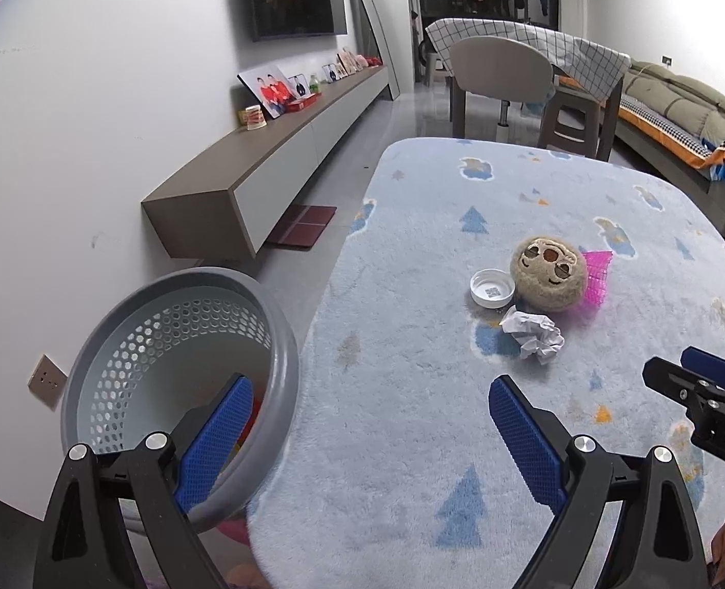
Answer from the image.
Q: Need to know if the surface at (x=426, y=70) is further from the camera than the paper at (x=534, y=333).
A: yes
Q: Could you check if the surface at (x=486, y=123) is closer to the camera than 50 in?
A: no
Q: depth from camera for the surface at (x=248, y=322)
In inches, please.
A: Somewhere near 12.6 in.
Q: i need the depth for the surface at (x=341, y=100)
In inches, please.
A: Somewhere near 50.1 in.
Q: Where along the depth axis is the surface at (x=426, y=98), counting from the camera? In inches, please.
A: The camera is 108.8 in from the surface at (x=426, y=98).
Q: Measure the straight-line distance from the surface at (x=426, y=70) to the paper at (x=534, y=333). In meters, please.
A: Around 4.245 m, point to point.
